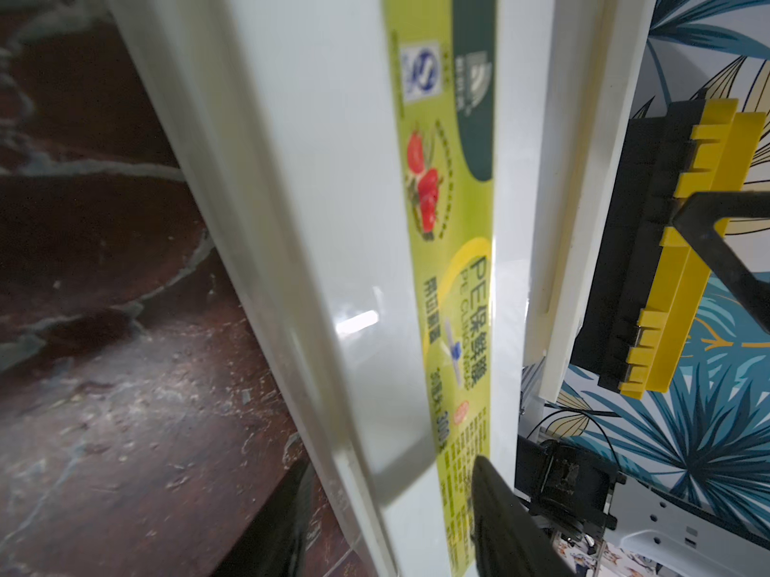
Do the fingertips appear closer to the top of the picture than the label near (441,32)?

no

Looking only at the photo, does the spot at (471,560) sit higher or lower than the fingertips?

lower

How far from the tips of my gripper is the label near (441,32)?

0.10 m

